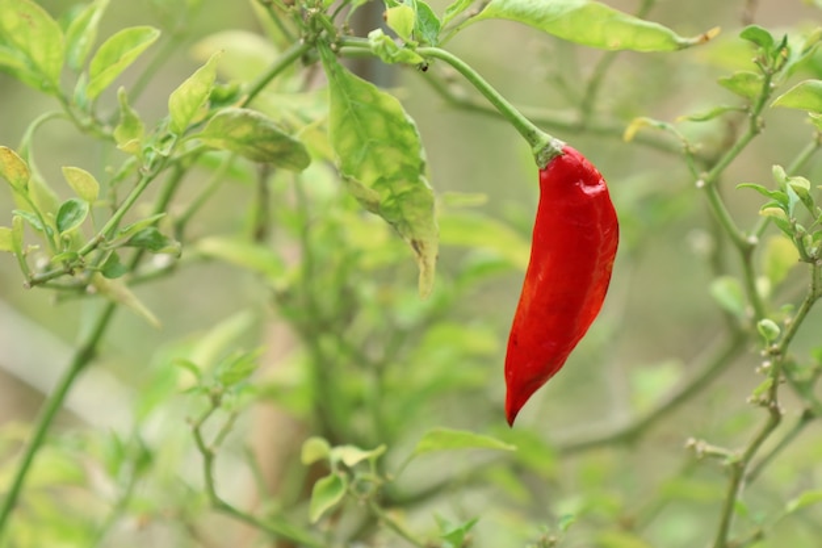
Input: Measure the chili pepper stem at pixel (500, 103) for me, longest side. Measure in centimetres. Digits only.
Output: 4.5
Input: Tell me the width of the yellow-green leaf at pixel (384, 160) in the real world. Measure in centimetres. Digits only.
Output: 1.6
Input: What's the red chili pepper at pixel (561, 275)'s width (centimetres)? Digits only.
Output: 1.5
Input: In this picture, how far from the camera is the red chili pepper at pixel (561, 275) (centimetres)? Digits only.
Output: 30.3
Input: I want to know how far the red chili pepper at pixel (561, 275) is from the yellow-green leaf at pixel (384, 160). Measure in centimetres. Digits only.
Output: 4.1
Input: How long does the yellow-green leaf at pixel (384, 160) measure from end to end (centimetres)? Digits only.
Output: 5.1
